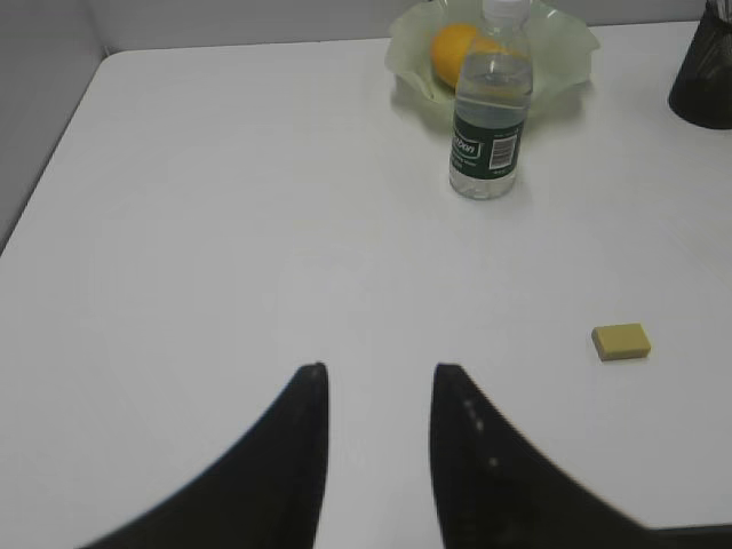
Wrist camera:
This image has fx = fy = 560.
Query: 23 cm forward along the gripper axis — would that still leave it short of the bottle? True or false?
Result: true
Query: Please report the left/right offset of the yellow eraser from the gripper. [cm] Round it.
Result: right: 17
Query: What is the remaining forward travel for the fingers to reach the yellow eraser (cm)? Round it. Just the number.
Result: 24
Query: Calculate the tool-frame translation, excluding approach, that aligns the gripper with the bottle. [cm] Round it.
Result: right: 9 and up: 5
